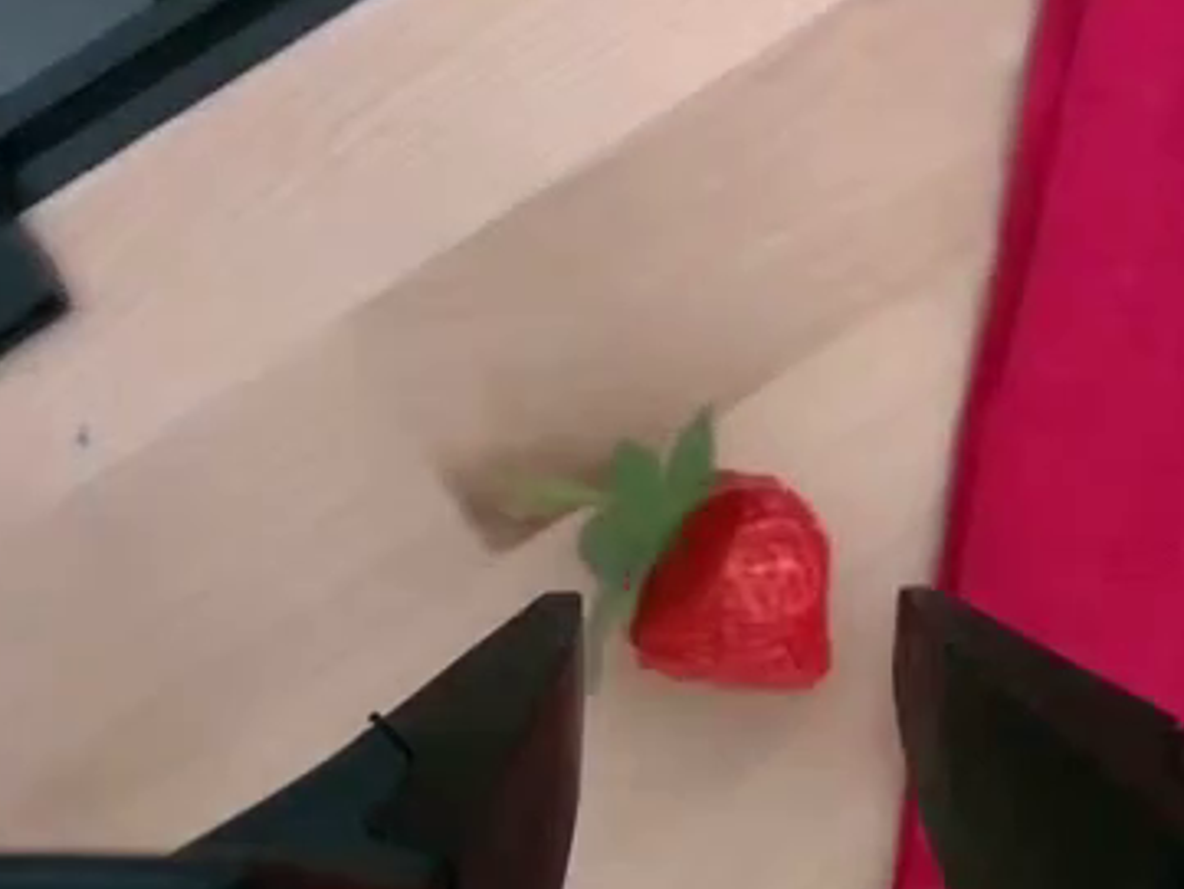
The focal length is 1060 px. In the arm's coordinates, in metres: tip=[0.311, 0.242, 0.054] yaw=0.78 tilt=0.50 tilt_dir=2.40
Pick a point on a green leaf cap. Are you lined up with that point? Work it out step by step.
Green leaf cap: pixel (628, 523)
Where the gripper would land: (721, 626)
Error right in the image: about -0.013 m
Error up in the image: about 0.014 m
Image right, in the arm's axes = (cos(yaw), sin(yaw)) = (cos(0.78), sin(0.78)) = (0.711, 0.703)
Image up, in the arm's axes = (-sin(yaw), cos(yaw)) = (-0.703, 0.711)
Move = error right * image right + error up * image up = -0.013 * (0.711, 0.703) + 0.014 * (-0.703, 0.711) = (-0.019, 0.001) m
Target = tip + move = (0.311, 0.242) + (-0.019, 0.001) = (0.292, 0.243) m
Length of the move = sqrt((-0.019)^2 + 0.001^2) = 0.019 m
Lined up (within 0.02 m)? 0.019 < 0.02, so yes
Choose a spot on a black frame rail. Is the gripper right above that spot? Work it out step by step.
Black frame rail: pixel (204, 47)
Where the gripper would land: (721, 626)
Error right in the image: about -0.084 m
Error up in the image: about 0.093 m
Image right, in the arm's axes = (cos(yaw), sin(yaw)) = (cos(0.78), sin(0.78)) = (0.711, 0.703)
Image up, in the arm's axes = (-sin(yaw), cos(yaw)) = (-0.703, 0.711)
Move = error right * image right + error up * image up = -0.084 * (0.711, 0.703) + 0.093 * (-0.703, 0.711) = (-0.125, 0.007) m
Target = tip + move = (0.311, 0.242) + (-0.125, 0.007) = (0.186, 0.249) m
Length of the move = sqrt((-0.125)^2 + 0.007^2) = 0.125 m
Lined up (within 0.02 m)? 0.125 >= 0.02, so no
